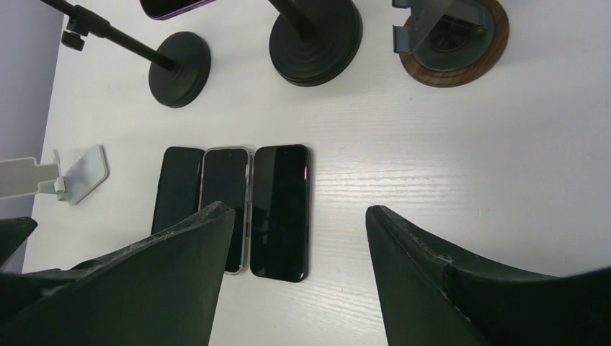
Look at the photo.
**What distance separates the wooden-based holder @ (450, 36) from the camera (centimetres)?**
28.1

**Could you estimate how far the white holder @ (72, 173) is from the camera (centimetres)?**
54.4

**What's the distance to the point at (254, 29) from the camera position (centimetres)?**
40.4

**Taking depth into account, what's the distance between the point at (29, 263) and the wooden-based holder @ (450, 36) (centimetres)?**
78.2

